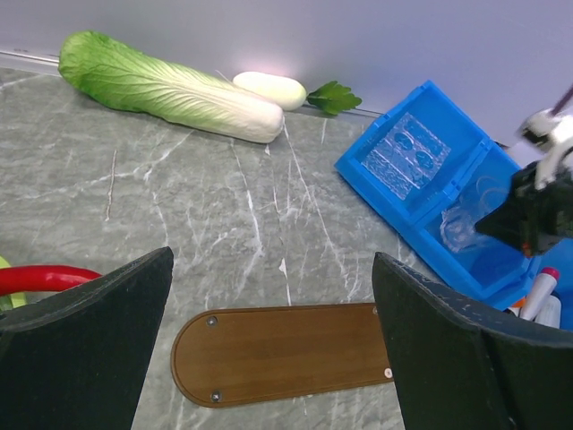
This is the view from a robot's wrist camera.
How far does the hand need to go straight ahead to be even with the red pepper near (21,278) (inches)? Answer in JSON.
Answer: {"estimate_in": 2.1}
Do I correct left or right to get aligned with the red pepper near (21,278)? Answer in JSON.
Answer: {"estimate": "left"}
